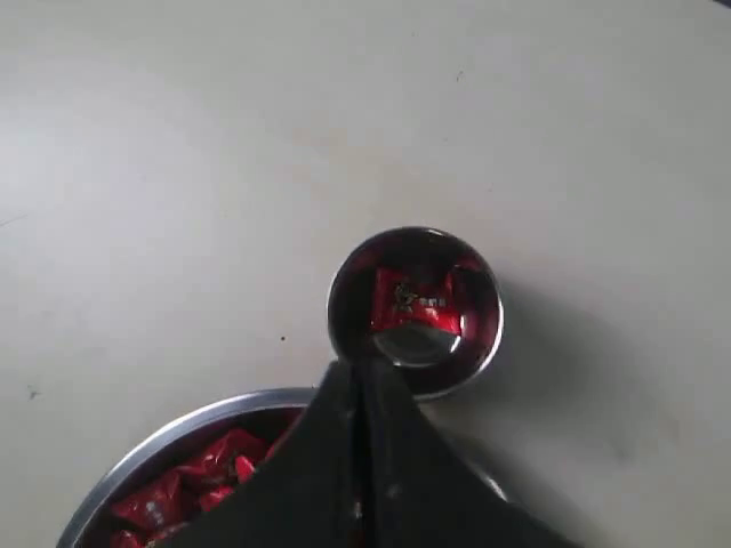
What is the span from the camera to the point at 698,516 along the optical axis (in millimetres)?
255

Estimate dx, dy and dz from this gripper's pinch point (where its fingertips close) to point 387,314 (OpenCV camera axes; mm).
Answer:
(12, -2, 141)

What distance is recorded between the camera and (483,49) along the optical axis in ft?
1.01

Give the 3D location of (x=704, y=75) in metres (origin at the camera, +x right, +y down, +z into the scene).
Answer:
(0.174, -0.089, 0.290)

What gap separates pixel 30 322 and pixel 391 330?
201mm

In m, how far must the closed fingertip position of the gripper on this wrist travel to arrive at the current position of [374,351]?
0.13

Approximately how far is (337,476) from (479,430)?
0.705 ft

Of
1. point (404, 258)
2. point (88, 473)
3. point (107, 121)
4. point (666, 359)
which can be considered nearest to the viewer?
point (404, 258)

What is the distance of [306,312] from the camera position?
0.29 m

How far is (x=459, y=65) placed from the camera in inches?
12.11

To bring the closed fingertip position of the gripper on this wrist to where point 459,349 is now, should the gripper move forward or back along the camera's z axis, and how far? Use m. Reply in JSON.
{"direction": "forward", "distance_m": 0.132}

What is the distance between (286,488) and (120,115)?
0.31m

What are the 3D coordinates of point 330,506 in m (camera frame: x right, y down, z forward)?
(-0.004, 0.030, 0.066)

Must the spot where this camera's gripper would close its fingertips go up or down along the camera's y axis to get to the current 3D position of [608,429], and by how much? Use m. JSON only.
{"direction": "down", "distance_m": 0.052}

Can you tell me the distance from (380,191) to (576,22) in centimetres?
13.8

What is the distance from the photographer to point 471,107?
0.30 meters

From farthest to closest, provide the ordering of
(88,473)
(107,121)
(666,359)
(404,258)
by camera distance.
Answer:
(107,121), (88,473), (666,359), (404,258)

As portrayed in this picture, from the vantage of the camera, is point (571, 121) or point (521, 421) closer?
point (521, 421)

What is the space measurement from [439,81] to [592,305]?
0.14 metres

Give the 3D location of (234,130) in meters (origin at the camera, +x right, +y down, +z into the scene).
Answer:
(-0.072, -0.068, 0.317)

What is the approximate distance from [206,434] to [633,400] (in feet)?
0.66

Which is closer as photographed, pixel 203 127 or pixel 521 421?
pixel 521 421

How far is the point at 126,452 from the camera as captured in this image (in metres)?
0.29

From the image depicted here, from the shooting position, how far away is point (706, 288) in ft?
0.89

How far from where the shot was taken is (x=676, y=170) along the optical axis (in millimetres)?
283

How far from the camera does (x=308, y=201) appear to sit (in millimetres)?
304

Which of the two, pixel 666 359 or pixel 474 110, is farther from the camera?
pixel 474 110
